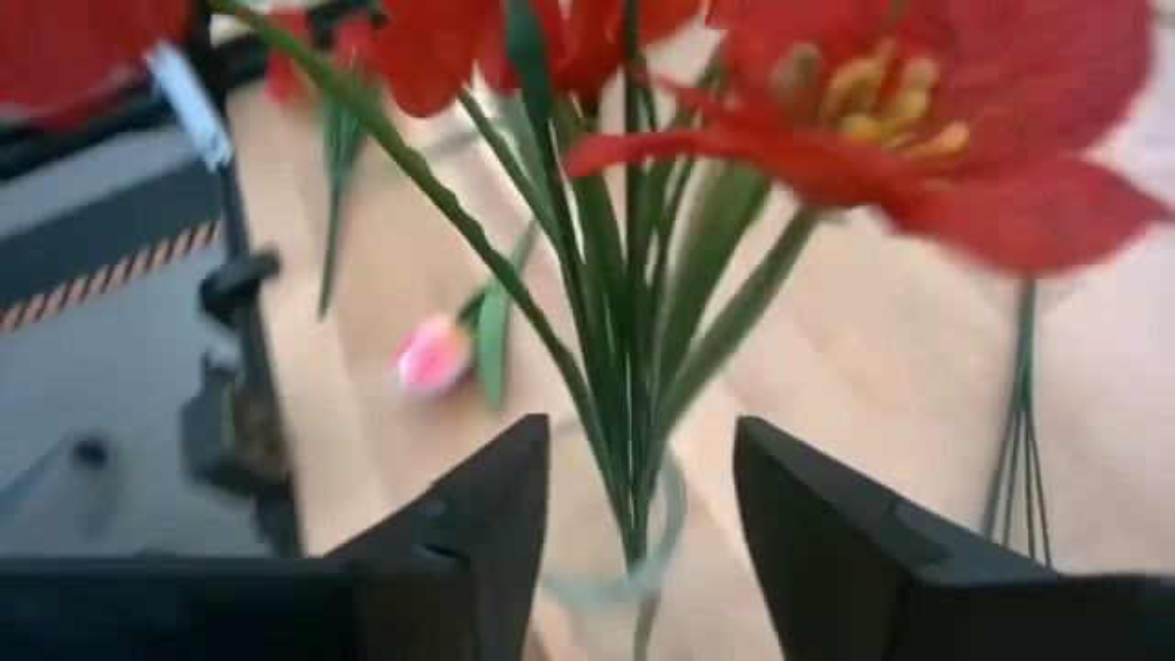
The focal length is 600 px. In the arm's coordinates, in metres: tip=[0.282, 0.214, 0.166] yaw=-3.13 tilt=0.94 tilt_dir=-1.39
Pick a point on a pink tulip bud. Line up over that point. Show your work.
Pink tulip bud: pixel (434, 357)
Going straight down, the gripper lands at: (706, 593)
Gap right in the picture ≈ -0.131 m
Gap up in the picture ≈ 0.117 m
Picture right, in the arm's axes = (cos(yaw), sin(yaw)) = (cos(-3.13), sin(-3.13)) = (-1.000, -0.012)
Picture up, in the arm's axes = (-sin(yaw), cos(yaw)) = (0.012, -1.000)
Move = gap right × picture right + gap up × picture up = -0.131 × (-1.000, -0.012) + 0.117 × (0.012, -1.000) = (0.132, -0.115) m
Goal = tip + move = (0.282, 0.214) + (0.132, -0.115) = (0.414, 0.099) m
Length of the move = √(0.132² + (-0.115)²) = 0.175 m
Lined up before the move (within 0.02 m)? 0.175 ≥ 0.02, so no
